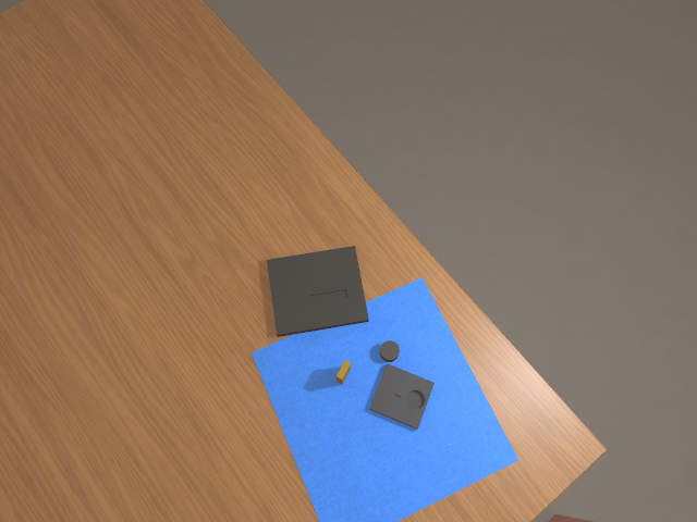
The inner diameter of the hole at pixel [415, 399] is 34 mm.
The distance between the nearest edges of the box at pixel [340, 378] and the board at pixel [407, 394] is 61 mm.
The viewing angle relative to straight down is 20°.
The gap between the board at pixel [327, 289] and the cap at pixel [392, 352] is 54 mm.
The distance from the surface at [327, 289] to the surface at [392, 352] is 179 mm.
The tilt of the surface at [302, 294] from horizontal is 0°.
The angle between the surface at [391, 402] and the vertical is 89°.
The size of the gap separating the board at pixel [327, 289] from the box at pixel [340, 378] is 78 mm.
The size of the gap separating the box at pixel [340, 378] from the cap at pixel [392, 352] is 62 mm.
